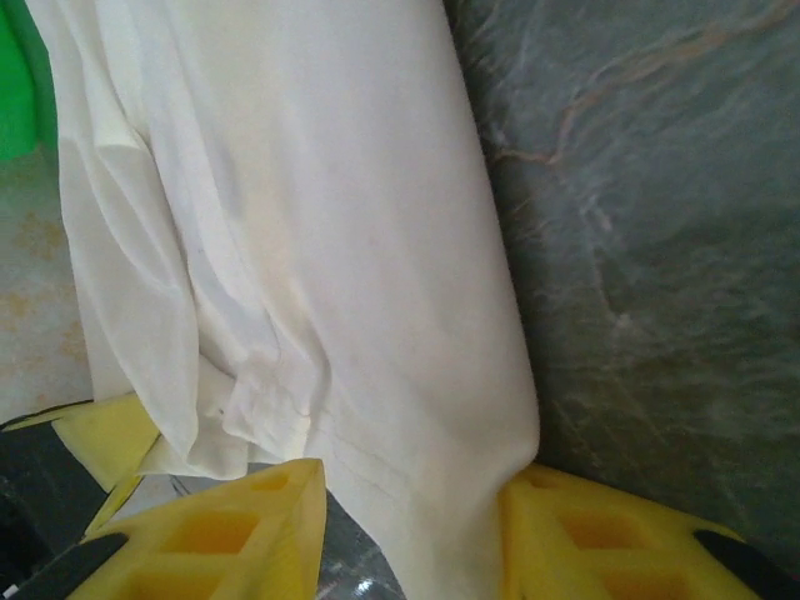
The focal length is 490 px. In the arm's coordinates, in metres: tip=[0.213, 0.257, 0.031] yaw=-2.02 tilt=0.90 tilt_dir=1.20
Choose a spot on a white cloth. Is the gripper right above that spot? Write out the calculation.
White cloth: pixel (293, 281)
Where the gripper would land: (421, 470)
Offset right in the image ≈ -0.048 m
Offset up in the image ≈ 0.022 m
Image right, in the arm's axes = (cos(yaw), sin(yaw)) = (cos(-2.02), sin(-2.02)) = (-0.434, -0.901)
Image up, in the arm's axes = (-sin(yaw), cos(yaw)) = (0.901, -0.434)
Move = offset right * image right + offset up * image up = -0.048 * (-0.434, -0.901) + 0.022 * (0.901, -0.434) = (0.041, 0.034) m
Target = tip + move = (0.213, 0.257) + (0.041, 0.034) = (0.254, 0.291) m
Distance to move = sqrt(0.041^2 + 0.034^2) = 0.053 m
Lined up (within 0.02 m)? 0.053 >= 0.02, so no
